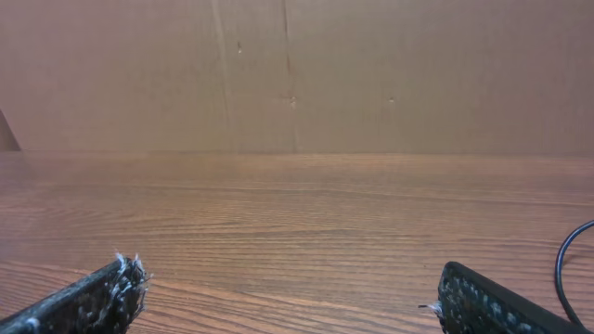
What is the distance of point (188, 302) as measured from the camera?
1.050 feet

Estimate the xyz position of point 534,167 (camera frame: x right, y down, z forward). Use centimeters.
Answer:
(40.8, 0.4, 50.8)

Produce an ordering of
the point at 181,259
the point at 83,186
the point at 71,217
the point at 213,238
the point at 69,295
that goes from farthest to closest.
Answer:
1. the point at 83,186
2. the point at 71,217
3. the point at 213,238
4. the point at 181,259
5. the point at 69,295

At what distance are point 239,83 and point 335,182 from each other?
0.290 meters

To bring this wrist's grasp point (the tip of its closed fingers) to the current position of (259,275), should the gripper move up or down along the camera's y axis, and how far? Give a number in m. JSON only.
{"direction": "down", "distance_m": 0.092}

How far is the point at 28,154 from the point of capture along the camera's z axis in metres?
0.834

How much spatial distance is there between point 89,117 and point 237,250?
0.618m

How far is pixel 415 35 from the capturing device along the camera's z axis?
1.703 feet

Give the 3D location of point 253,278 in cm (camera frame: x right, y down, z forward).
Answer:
(-4.6, 13.0, 34.3)

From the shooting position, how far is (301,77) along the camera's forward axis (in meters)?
0.594

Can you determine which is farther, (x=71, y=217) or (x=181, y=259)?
(x=71, y=217)

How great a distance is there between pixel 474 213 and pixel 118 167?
0.704m

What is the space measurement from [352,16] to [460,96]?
244 mm

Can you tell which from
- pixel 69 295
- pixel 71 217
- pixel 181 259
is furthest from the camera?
pixel 71 217

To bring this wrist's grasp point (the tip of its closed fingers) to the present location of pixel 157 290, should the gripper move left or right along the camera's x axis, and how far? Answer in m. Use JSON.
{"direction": "left", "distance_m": 0.155}

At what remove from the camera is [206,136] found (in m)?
0.699

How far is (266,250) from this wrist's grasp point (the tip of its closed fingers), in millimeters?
300

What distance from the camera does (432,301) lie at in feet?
0.964

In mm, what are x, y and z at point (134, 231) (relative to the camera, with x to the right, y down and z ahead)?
(-241, 99, 449)

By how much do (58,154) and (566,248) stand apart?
106.4 centimetres

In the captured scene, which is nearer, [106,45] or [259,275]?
[259,275]

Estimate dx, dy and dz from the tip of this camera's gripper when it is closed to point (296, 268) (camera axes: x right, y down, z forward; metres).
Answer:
(0.003, 0.086, 0.257)

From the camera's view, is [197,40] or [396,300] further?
[197,40]

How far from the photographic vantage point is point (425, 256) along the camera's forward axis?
0.348 meters

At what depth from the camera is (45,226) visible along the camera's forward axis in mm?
483

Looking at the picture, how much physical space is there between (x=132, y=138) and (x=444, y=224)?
0.715m

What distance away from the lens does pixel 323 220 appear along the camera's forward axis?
43.0 centimetres
